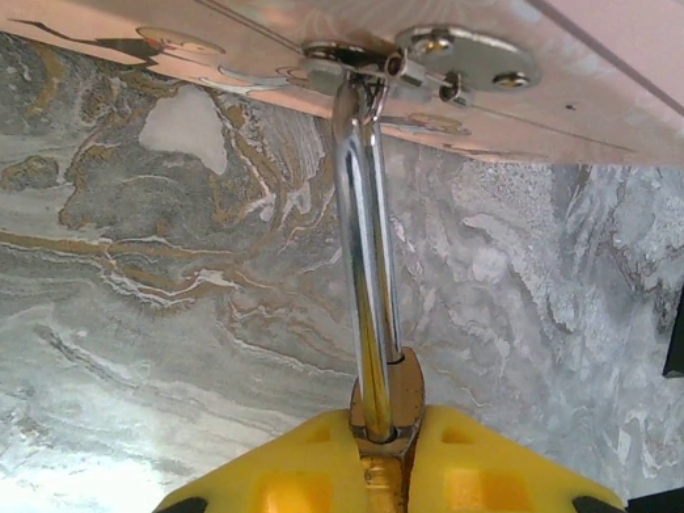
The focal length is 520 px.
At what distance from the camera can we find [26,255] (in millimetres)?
108

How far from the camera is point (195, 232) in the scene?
0.129m

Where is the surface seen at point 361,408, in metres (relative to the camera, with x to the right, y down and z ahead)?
(0.003, 0.023, 0.080)

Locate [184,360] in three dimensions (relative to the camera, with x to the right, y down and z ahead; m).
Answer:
(-0.040, 0.026, 0.133)

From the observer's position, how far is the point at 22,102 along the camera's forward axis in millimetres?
103

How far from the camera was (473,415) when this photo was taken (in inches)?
8.67

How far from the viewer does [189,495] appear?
6.7 centimetres

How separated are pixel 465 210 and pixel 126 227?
12.2cm

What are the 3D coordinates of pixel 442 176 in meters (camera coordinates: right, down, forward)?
(0.036, -0.029, 0.182)

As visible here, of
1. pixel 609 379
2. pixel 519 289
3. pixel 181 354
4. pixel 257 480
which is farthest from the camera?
pixel 609 379

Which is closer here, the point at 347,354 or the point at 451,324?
the point at 347,354

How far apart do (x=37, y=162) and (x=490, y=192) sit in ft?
0.504

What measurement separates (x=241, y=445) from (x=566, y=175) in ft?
0.610

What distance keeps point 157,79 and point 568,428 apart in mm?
275

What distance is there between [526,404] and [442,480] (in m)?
0.201

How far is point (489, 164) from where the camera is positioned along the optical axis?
19.8cm

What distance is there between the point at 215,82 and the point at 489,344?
15.8 cm

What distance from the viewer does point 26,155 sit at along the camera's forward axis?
0.105m

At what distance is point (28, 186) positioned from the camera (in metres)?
0.106

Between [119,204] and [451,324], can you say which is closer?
[119,204]

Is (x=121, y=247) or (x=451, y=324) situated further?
(x=451, y=324)

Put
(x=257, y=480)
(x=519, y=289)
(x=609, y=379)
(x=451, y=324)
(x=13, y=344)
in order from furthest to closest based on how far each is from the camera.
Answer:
(x=609, y=379)
(x=519, y=289)
(x=451, y=324)
(x=13, y=344)
(x=257, y=480)

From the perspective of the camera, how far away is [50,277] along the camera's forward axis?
0.364ft
